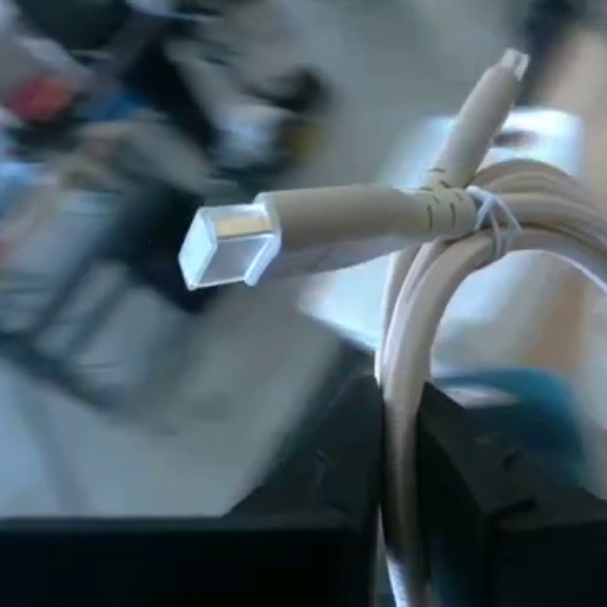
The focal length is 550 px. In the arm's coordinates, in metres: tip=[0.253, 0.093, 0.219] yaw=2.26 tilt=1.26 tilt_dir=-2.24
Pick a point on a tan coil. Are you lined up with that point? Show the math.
Tan coil: pixel (400, 429)
Where the gripper would land, going straight down: below the image
Offset right in the image ≈ 0.006 m
Offset up in the image ≈ -0.014 m, ignoring height (the point only appears above the landing spot because of the viewpoint)
Image right, in the arm's axes = (cos(yaw), sin(yaw)) = (cos(2.26), sin(2.26)) = (-0.636, 0.772)
Image up, in the arm's axes = (-sin(yaw), cos(yaw)) = (-0.772, -0.636)
Move = offset right × image right + offset up × image up = 0.006 × (-0.636, 0.772) + (-0.014) × (-0.772, -0.636) = (0.007, 0.014) m
Goal = tip + move = (0.253, 0.093) + (0.007, 0.014) = (0.260, 0.107) m
Distance to move = √(0.007² + 0.014²) = 0.016 m
Lined up (within 0.02 m)? 0.016 < 0.02, so yes
